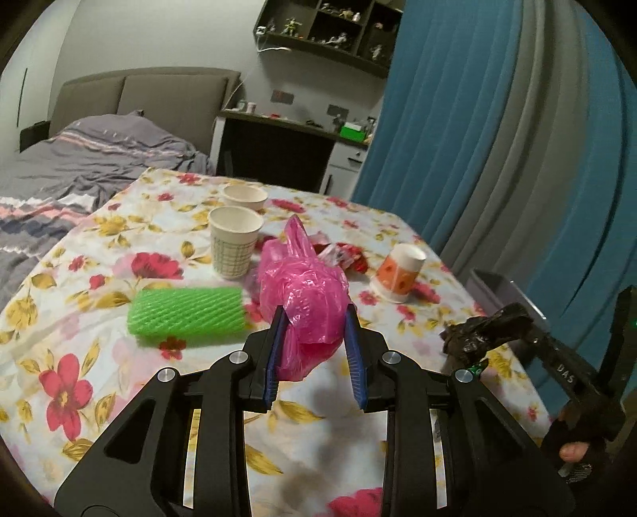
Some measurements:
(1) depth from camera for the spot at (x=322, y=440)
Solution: 16.2 cm
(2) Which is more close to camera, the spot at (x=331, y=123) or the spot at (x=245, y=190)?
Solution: The spot at (x=245, y=190)
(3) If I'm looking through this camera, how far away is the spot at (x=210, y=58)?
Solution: 126.1 cm
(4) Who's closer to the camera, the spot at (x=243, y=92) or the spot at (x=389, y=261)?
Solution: The spot at (x=389, y=261)
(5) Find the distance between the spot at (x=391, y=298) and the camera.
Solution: 35.9 cm
